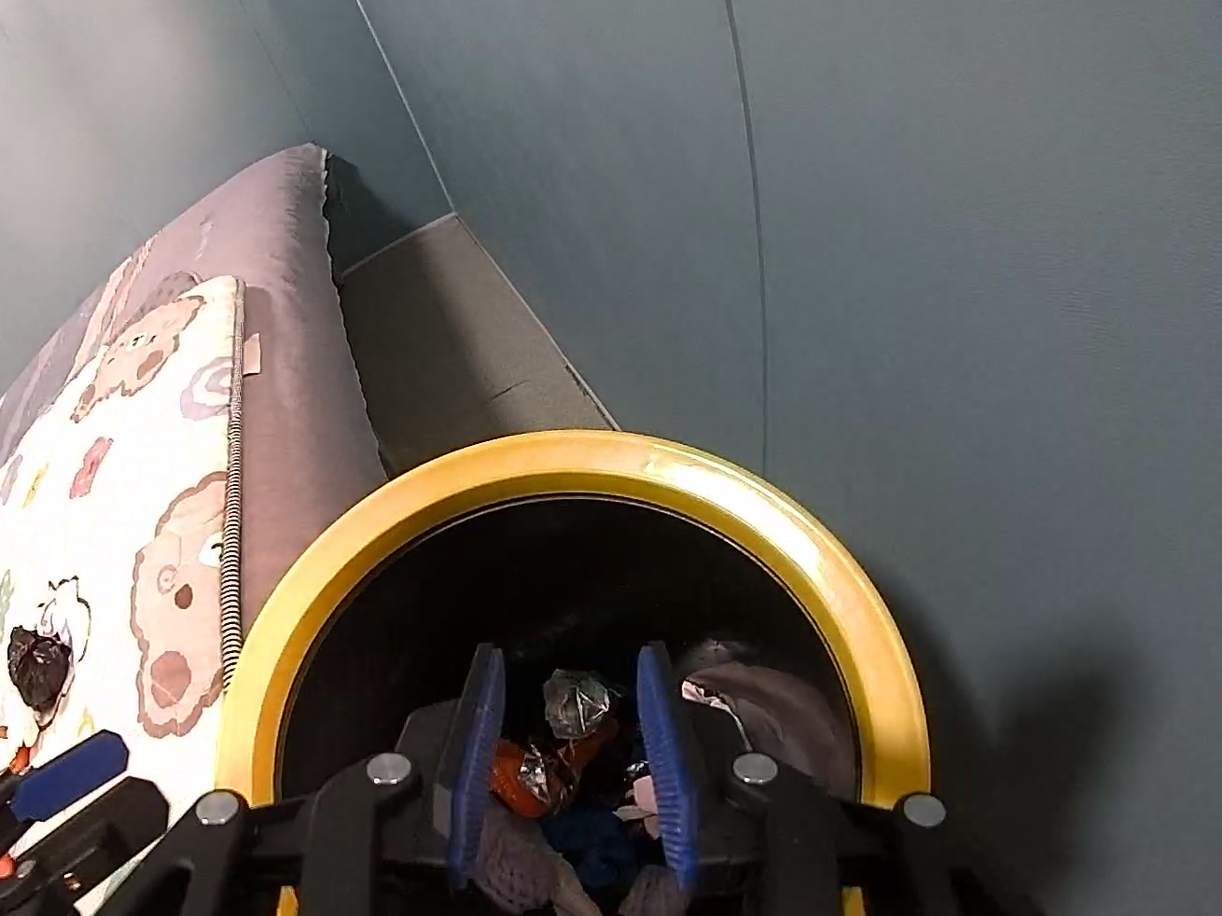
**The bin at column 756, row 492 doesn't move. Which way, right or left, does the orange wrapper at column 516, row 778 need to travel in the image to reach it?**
right

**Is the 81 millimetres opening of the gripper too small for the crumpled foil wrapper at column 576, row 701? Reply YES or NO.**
NO

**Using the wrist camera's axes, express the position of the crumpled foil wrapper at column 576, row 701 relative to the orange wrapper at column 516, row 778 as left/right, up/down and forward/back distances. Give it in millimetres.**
36 to the right, then 31 up, then 57 forward

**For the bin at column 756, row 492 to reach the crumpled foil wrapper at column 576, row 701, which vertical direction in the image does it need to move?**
down

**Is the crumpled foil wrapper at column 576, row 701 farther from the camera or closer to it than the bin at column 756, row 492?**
farther

